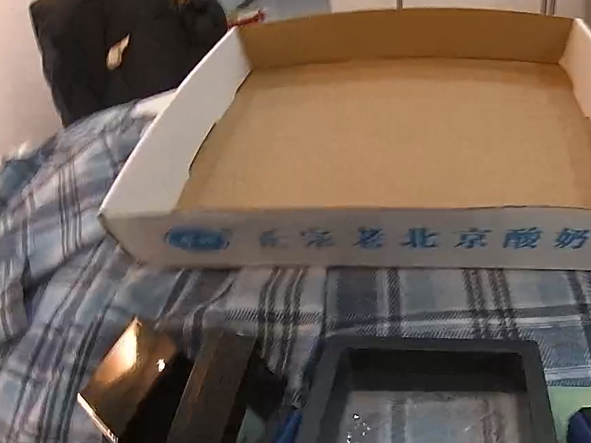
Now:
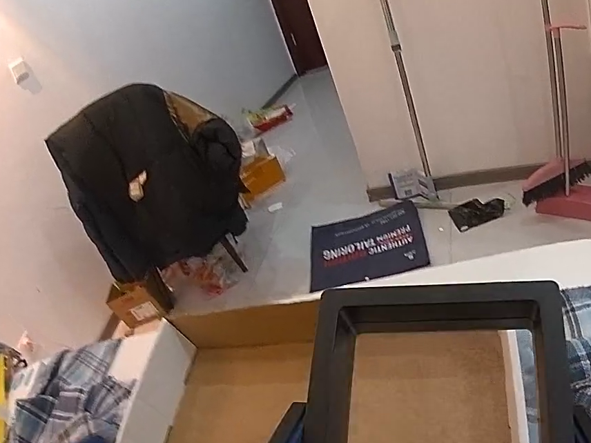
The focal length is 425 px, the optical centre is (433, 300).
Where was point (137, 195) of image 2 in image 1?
[114, 63]
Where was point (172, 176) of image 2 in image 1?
[156, 42]
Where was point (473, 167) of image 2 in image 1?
hidden
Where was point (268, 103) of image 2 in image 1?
[241, 5]
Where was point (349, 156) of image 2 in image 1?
hidden
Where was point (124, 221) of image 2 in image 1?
[99, 90]
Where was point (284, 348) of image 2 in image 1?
[356, 65]
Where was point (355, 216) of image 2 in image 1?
hidden
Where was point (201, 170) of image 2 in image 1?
[185, 40]
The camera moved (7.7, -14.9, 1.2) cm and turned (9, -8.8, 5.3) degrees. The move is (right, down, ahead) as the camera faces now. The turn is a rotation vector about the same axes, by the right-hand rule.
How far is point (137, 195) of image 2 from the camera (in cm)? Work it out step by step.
In image 1: (114, 63)
Lens distortion: too large to triangulate
Depth ≈ 107.7 cm
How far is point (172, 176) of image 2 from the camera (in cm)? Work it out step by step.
In image 1: (156, 42)
Lens distortion: too large to triangulate
Depth ≈ 109.4 cm
